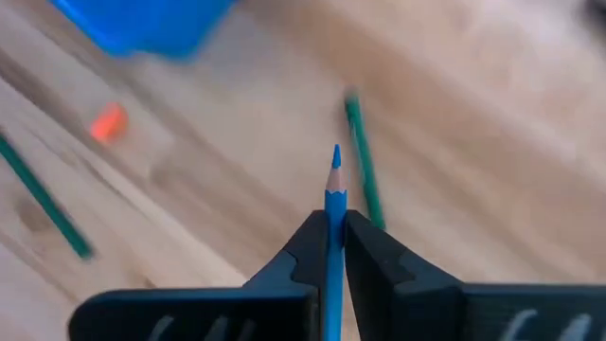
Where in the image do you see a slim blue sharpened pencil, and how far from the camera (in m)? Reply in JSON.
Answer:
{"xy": [333, 203], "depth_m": 0.100}

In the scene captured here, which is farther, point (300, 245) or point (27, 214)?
point (27, 214)

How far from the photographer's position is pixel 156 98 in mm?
198

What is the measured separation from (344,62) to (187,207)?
0.436 feet

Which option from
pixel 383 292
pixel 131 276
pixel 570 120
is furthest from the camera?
pixel 131 276

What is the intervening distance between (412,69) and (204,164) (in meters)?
0.137

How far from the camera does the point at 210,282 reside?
19.5 cm

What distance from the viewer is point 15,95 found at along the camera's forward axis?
0.702 ft

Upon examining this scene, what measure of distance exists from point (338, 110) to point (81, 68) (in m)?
0.177

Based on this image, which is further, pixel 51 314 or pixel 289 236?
pixel 51 314

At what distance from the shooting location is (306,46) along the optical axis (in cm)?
18.3

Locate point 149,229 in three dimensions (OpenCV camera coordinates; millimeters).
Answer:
(-105, 38, 201)

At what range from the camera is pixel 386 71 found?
0.176 meters

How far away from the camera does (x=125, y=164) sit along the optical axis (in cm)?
20.2

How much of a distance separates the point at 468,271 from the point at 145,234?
0.659ft

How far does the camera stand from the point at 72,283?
0.210 m

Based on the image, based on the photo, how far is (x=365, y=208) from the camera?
18.0 cm

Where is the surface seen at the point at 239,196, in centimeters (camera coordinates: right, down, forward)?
(-4.3, 1.6, 19.1)
